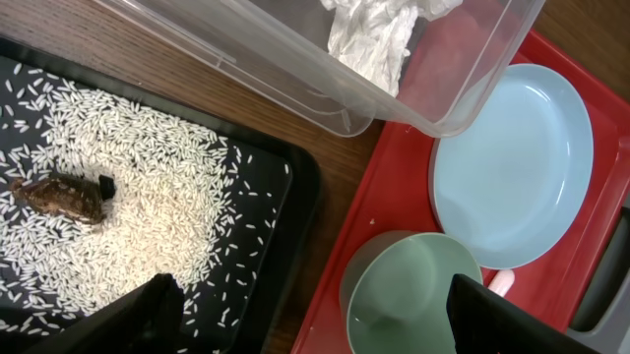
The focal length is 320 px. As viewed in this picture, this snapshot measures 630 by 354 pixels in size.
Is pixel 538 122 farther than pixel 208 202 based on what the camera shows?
Yes

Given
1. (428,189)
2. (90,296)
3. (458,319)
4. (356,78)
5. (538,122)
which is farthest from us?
(538,122)

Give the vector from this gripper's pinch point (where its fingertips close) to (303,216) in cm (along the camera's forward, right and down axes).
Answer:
(12.5, -0.7, -0.7)

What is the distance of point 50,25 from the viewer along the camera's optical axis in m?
0.188

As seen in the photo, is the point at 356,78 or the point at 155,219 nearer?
the point at 356,78

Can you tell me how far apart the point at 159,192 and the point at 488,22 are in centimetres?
22.7

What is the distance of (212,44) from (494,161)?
260mm

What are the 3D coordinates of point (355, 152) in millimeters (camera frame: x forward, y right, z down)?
(260, 33, -20)

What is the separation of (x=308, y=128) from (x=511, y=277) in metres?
0.254

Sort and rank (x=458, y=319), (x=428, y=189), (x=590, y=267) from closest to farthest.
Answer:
(x=458, y=319) → (x=428, y=189) → (x=590, y=267)

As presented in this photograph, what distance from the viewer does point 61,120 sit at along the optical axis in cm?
19.4

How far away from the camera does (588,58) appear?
31.9cm

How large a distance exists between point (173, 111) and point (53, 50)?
7.5cm

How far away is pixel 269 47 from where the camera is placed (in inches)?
7.48

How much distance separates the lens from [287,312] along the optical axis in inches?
10.24

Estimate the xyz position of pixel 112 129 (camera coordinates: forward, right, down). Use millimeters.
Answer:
(202, -129, -31)

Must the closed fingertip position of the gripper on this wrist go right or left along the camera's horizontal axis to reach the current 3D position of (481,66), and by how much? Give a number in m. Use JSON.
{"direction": "right", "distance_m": 0.088}

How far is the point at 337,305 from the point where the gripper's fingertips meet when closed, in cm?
19.2

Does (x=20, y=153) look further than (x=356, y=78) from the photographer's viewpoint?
Yes

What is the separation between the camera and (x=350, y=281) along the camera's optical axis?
0.801 feet

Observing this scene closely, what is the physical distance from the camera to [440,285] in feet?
0.947

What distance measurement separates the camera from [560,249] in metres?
0.342

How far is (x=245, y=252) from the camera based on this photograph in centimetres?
24.1

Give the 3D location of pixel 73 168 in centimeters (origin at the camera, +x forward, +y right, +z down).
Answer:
(19.9, -15.2, -0.6)

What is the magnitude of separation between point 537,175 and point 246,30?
0.987 ft

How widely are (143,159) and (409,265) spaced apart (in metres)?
0.229

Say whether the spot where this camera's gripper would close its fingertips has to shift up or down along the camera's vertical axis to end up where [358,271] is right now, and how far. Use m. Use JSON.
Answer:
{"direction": "down", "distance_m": 0.037}
